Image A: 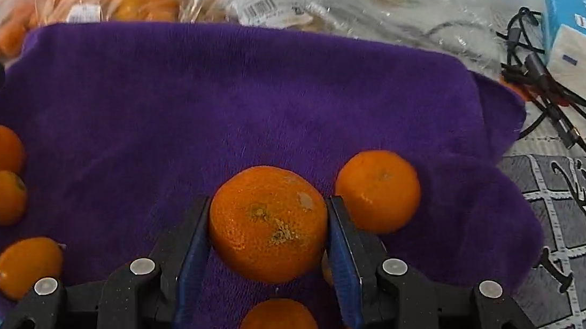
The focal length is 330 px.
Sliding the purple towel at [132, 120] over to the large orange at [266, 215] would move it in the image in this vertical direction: down.
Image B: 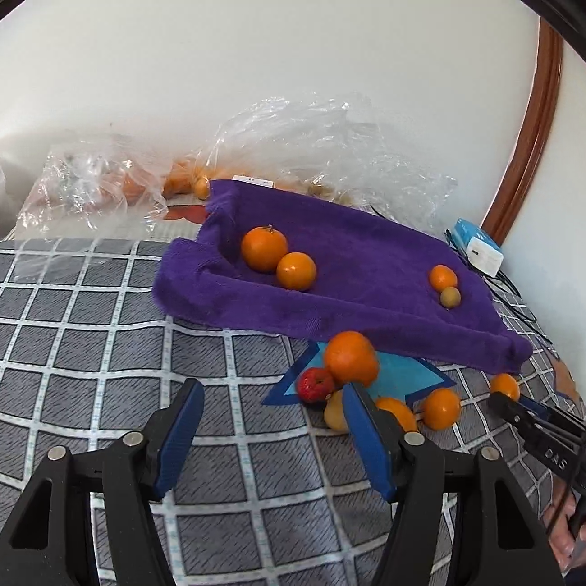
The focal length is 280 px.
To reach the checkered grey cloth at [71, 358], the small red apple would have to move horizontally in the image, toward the left.
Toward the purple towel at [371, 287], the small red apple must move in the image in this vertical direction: up.
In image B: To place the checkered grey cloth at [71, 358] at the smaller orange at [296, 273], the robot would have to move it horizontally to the right in the image.
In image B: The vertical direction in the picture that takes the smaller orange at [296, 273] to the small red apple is down.
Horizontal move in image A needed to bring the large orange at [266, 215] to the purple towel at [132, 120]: left.
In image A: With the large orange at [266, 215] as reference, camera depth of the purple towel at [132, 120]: farther.
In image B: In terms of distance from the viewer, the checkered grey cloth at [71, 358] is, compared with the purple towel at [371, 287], closer.
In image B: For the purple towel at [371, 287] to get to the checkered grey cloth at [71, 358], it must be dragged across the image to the left.
